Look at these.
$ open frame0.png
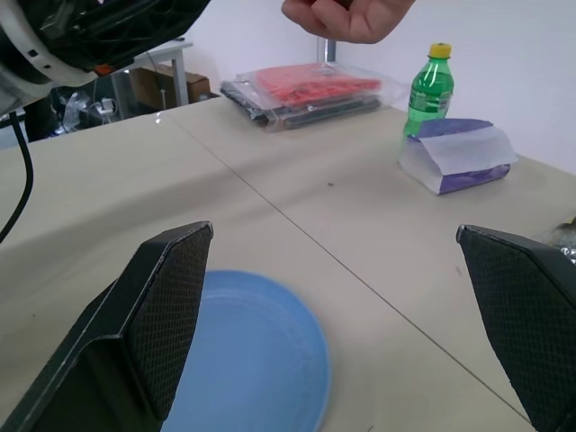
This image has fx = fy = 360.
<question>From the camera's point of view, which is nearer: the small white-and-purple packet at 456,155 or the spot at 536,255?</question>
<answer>the spot at 536,255</answer>
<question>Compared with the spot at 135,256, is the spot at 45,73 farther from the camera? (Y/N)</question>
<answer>Y</answer>
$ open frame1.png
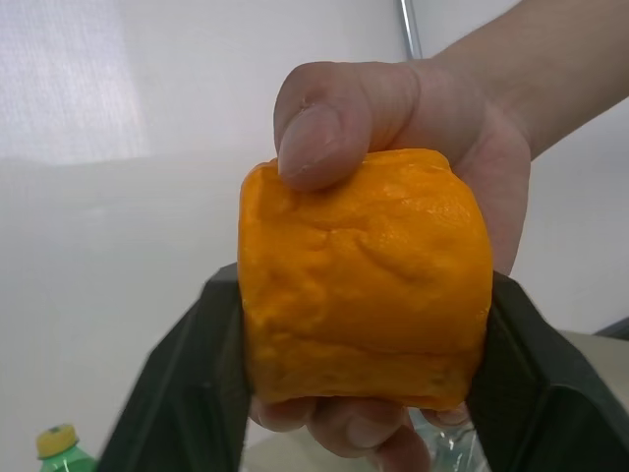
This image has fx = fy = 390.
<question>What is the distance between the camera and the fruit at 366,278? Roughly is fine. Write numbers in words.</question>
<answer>seventy-one millimetres</answer>
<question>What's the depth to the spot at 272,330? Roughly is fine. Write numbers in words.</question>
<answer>seventy-three millimetres</answer>
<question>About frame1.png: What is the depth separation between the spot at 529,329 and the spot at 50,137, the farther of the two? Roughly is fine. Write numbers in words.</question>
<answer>four hundred forty-one millimetres</answer>
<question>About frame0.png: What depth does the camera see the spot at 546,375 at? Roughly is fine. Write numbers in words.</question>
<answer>sixty-six millimetres</answer>
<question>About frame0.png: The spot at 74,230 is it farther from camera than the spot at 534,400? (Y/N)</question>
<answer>Y</answer>
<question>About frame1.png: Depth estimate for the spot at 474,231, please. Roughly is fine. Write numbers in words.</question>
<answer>seventy-three millimetres</answer>
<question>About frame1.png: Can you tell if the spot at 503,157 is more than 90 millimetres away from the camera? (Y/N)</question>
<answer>Y</answer>
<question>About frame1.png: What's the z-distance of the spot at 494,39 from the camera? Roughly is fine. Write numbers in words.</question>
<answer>one hundred sixty-one millimetres</answer>
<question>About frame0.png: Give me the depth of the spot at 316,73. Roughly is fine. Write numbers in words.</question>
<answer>seven hundred sixty-nine millimetres</answer>
